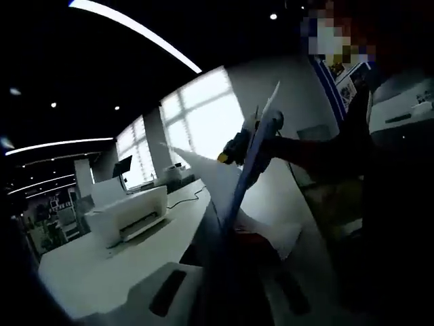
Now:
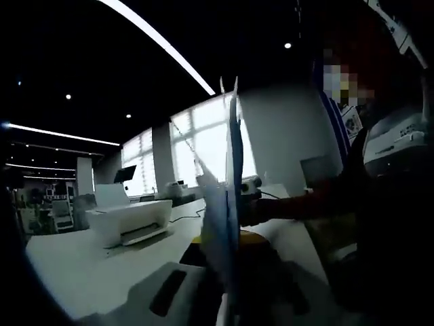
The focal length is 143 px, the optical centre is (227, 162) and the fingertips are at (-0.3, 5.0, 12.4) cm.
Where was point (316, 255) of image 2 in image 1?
[319, 240]
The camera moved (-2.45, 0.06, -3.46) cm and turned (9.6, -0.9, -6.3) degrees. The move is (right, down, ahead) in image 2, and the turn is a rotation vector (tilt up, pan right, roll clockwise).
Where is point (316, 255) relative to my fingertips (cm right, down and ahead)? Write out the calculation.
Same point in image 1: (319, 240)
Lens distortion: too large to triangulate
Depth by eye ≈ 20.1 cm
Right of the camera ≈ 18.1 cm
Down from the camera ≈ 18.8 cm
Offset = (right, down, depth) - fingertips = (18.1, 18.8, 20.1) - (-0.3, 5.0, 12.4) = (18.4, 13.8, 7.7) cm
Between the fingers? no
